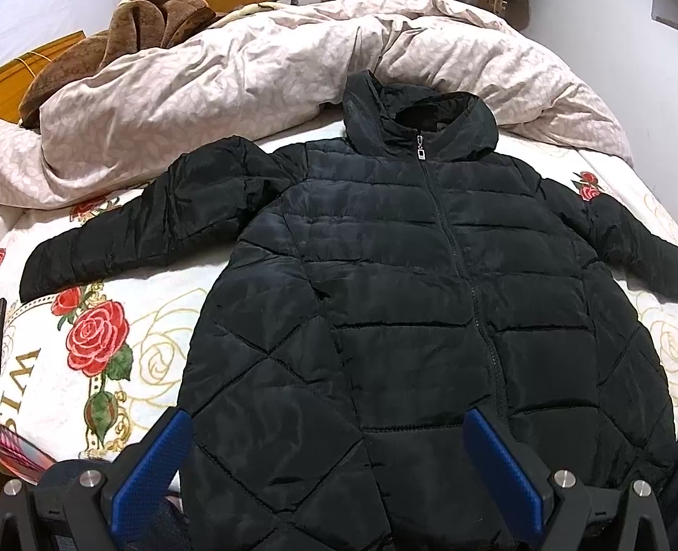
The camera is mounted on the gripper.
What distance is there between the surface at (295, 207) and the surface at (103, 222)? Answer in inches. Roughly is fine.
11 inches

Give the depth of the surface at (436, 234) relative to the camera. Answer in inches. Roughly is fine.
14 inches

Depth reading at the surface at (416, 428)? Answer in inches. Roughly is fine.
8 inches

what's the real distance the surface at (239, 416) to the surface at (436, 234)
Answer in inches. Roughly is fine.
11 inches

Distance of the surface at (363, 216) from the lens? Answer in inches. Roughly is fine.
14 inches

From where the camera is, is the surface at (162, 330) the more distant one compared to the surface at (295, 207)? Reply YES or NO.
NO

